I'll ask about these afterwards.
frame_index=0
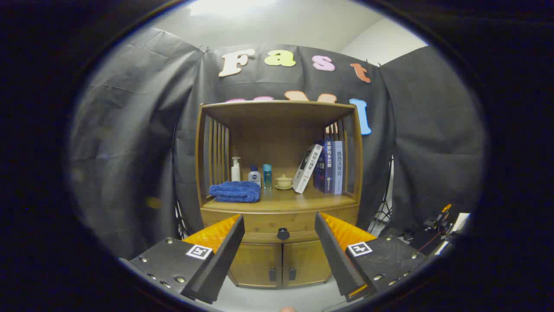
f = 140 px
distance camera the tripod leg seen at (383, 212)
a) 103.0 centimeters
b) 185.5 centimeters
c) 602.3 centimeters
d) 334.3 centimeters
a)
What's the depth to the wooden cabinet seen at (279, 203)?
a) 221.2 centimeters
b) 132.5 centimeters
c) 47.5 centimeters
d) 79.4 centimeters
c)
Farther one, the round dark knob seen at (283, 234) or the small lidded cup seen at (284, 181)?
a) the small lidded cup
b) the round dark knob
a)
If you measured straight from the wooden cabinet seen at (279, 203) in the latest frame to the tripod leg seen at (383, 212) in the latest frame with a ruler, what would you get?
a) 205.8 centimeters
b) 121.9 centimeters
b)
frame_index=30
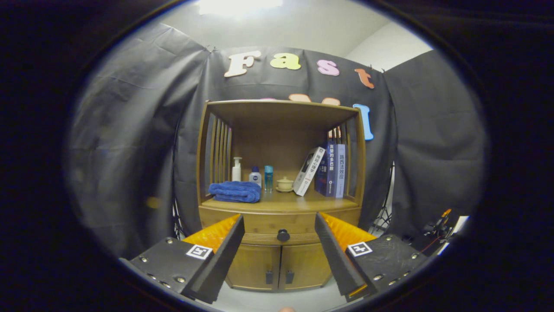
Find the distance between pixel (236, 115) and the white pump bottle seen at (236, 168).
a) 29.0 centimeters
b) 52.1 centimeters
a)
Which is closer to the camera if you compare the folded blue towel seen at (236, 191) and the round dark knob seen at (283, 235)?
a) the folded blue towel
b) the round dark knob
b)
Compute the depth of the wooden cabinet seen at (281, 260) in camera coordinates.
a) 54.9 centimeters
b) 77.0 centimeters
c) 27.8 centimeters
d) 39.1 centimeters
d)
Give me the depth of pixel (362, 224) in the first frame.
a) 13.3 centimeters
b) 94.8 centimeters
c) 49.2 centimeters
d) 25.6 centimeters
b)
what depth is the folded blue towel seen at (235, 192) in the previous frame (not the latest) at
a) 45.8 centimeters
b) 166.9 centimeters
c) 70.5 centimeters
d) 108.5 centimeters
a)
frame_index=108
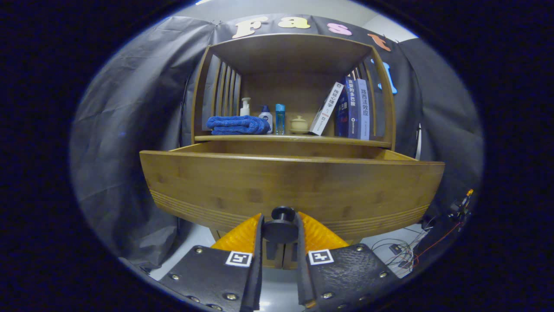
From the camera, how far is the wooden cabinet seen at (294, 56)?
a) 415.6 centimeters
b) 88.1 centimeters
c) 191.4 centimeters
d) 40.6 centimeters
d)
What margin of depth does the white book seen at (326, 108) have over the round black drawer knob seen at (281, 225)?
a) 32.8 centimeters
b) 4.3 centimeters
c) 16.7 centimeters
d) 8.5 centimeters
a)
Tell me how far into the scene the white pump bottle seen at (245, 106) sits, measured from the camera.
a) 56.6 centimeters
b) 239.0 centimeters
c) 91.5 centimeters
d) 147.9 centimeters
a)
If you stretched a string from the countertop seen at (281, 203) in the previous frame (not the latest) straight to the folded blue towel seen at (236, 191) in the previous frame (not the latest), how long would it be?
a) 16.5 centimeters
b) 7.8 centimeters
a)
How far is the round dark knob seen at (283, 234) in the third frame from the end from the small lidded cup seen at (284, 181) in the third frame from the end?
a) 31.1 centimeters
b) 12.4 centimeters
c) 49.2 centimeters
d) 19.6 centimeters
a)
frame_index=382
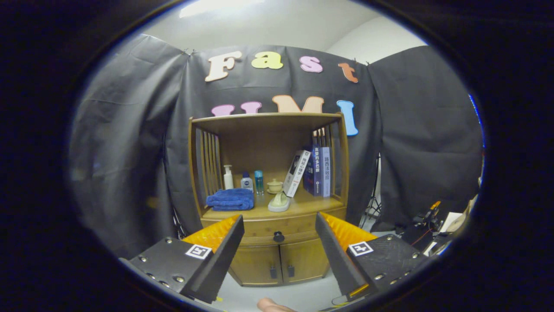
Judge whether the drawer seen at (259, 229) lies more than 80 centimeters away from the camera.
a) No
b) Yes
a)
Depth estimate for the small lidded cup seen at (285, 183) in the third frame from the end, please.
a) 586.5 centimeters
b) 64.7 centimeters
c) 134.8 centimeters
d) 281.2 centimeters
b)
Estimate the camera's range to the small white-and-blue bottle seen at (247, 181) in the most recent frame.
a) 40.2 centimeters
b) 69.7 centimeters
b)
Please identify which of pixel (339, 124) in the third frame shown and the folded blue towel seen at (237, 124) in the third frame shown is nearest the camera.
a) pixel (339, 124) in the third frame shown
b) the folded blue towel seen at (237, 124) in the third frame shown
b)
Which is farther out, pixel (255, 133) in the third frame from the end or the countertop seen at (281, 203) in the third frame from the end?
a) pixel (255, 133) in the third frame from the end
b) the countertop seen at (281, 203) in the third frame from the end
a)
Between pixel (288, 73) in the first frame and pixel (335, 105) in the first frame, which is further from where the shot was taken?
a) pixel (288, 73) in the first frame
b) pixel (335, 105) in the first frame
a)
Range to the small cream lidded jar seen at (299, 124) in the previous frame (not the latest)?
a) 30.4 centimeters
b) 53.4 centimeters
b)
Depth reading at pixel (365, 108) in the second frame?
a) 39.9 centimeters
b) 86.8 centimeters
b)
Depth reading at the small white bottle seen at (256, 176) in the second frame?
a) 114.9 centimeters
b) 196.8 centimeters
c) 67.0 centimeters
c)
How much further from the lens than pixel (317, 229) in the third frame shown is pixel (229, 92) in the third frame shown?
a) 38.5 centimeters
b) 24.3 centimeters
a)
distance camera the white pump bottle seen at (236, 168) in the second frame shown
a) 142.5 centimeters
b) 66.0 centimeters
b)
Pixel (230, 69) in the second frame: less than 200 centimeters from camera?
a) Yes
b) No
a)
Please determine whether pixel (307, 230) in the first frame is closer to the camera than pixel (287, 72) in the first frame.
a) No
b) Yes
b)
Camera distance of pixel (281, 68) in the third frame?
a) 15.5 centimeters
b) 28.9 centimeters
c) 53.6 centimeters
c)
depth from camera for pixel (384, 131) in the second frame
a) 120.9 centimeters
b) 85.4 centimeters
b)
